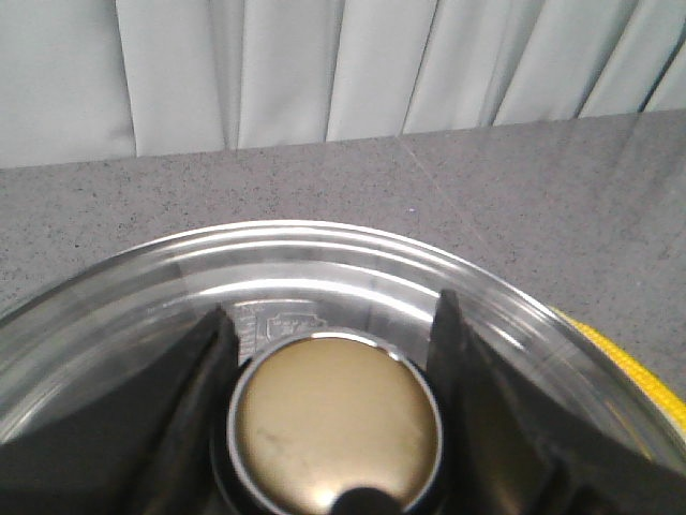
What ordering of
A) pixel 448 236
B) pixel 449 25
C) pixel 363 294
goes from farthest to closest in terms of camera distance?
1. pixel 449 25
2. pixel 448 236
3. pixel 363 294

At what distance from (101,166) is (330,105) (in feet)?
0.746

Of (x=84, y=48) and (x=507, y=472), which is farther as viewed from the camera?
(x=84, y=48)

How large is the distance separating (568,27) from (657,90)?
0.232m

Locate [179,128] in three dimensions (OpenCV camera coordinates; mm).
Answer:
(-152, -97, 486)

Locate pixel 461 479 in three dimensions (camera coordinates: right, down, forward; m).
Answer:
(0.021, 0.044, 0.095)

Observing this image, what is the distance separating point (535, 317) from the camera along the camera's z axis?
0.589 feet

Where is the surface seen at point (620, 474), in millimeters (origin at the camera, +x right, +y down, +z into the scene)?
(34, 30, 66)

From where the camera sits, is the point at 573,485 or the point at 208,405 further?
the point at 208,405

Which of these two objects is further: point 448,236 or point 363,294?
point 448,236

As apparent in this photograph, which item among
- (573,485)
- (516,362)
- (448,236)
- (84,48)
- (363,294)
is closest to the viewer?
(573,485)

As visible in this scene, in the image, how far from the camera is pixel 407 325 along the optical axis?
20.7 centimetres

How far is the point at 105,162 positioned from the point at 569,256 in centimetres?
42.5

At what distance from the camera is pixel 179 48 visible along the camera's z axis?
43.5 cm

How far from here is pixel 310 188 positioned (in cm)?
49.5

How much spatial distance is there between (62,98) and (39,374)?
33.4cm

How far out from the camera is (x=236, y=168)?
0.501 metres

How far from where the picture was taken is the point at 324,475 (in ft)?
0.282

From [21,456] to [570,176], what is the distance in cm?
59.8

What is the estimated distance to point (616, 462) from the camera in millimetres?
69

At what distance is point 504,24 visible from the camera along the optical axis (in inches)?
21.74

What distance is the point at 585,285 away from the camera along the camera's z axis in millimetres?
446

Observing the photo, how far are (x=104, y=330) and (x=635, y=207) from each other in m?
0.539
